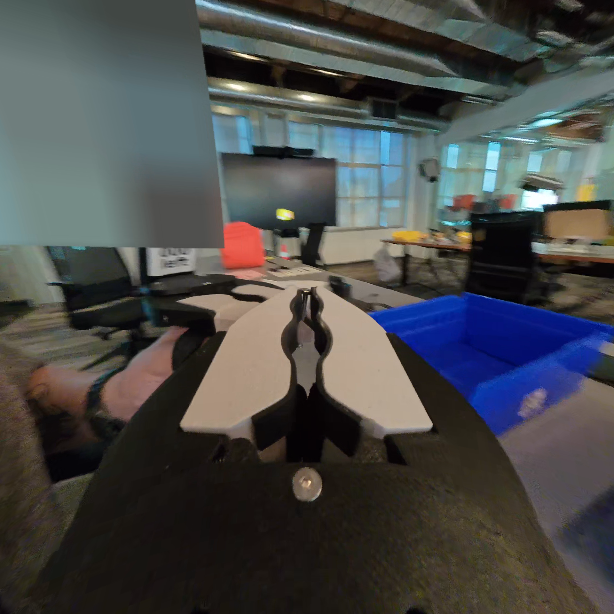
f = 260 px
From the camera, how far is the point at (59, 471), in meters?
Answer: 0.262 meters.
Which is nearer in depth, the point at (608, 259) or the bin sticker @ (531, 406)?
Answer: The bin sticker @ (531, 406).
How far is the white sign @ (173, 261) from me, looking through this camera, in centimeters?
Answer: 21.6 centimeters.
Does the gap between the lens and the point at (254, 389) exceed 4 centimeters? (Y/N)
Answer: Y.
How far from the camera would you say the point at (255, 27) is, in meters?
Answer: 2.490 meters.
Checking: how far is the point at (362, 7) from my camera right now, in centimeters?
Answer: 237.7 centimeters.
